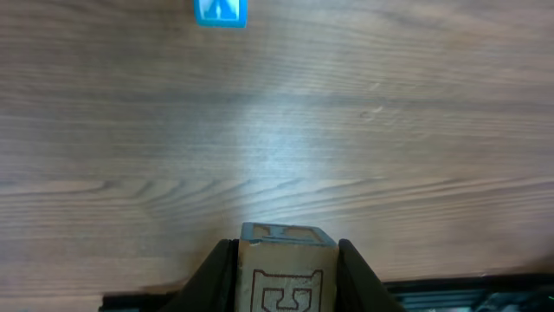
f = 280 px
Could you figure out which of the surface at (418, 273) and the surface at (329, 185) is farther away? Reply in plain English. The more distant is the surface at (418, 273).
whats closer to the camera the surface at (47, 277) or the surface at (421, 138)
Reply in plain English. The surface at (421, 138), I think.
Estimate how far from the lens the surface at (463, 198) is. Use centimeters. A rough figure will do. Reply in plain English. About 33 cm.
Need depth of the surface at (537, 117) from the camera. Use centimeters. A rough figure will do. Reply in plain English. About 27 cm.
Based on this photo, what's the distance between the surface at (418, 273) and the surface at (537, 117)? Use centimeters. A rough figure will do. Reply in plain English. I'd say 27 cm.
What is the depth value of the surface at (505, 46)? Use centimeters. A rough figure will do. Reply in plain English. It's roughly 22 cm from the lens.
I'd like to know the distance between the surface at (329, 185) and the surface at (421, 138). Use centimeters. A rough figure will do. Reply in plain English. Looks like 10 cm.
